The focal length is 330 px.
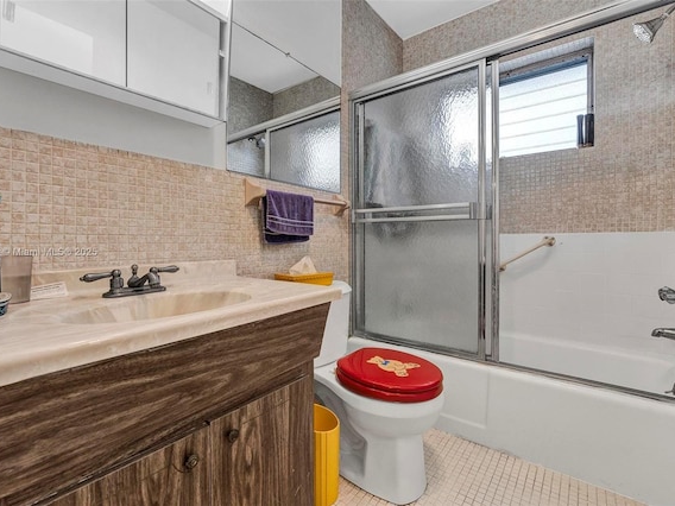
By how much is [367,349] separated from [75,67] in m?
1.37

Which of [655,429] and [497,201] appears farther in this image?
[497,201]

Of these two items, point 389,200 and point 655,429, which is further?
point 389,200

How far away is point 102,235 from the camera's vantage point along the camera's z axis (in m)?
0.93

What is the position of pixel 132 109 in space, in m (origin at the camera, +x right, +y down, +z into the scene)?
(-0.64, -0.45, 1.00)

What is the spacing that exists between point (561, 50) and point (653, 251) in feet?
4.12

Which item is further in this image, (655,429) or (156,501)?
(655,429)

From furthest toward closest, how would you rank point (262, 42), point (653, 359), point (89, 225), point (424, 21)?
point (424, 21) → point (653, 359) → point (262, 42) → point (89, 225)

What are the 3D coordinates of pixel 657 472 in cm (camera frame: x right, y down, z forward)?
(112, 77, 120)

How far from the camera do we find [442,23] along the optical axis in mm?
2335

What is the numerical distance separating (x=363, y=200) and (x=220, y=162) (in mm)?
982

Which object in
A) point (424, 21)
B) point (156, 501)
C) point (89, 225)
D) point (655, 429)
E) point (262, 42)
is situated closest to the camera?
point (156, 501)

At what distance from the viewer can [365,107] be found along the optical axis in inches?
80.3

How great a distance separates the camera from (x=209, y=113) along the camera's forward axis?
3.62 ft

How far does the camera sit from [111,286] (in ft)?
2.80

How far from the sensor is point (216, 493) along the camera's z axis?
2.07ft

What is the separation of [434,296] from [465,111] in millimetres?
963

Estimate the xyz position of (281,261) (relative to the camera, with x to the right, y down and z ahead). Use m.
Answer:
(-0.27, 0.04, 1.53)

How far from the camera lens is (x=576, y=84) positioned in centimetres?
204

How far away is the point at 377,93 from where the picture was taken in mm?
1965

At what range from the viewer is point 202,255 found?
1195mm

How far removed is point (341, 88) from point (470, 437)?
78.4 inches

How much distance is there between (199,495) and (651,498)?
5.07 feet
